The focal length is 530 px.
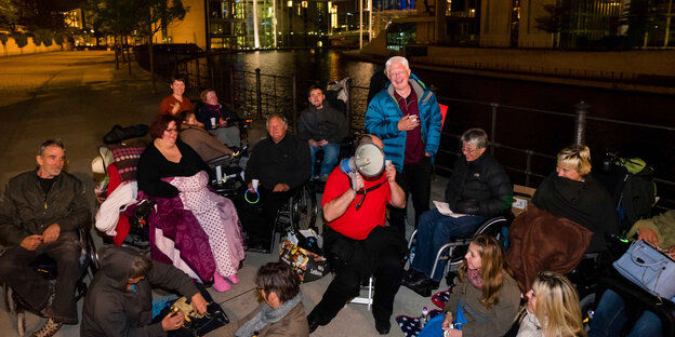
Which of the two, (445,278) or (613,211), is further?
(445,278)

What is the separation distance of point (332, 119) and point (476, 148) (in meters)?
3.05

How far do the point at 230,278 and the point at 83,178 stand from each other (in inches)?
191

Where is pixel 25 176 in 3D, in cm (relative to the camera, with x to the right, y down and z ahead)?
(-290, 8, 494)

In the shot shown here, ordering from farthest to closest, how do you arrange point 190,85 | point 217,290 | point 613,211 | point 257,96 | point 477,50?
point 477,50 → point 190,85 → point 257,96 → point 217,290 → point 613,211

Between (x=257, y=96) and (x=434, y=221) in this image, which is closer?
(x=434, y=221)

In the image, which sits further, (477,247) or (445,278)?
(445,278)

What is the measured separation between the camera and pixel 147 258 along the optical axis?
3762 mm

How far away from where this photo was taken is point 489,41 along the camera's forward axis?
50531mm

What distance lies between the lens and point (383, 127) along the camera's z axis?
5551mm

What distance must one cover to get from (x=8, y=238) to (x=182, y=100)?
437 centimetres

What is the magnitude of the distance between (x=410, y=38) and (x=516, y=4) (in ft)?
65.6

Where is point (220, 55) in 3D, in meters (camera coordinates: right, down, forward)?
(-14.13, -13.61, 64.06)

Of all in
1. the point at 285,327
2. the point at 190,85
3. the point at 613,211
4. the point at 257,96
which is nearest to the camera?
the point at 285,327

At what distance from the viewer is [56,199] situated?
497cm

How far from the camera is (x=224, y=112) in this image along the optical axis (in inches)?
347

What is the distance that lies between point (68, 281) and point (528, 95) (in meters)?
30.4

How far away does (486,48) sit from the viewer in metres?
46.4

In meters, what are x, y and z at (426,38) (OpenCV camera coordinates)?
(10.83, -15.81, 64.56)

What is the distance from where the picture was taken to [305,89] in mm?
29203

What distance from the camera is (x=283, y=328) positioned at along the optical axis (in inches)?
137

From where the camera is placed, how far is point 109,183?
5633mm

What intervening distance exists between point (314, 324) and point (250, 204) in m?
2.02
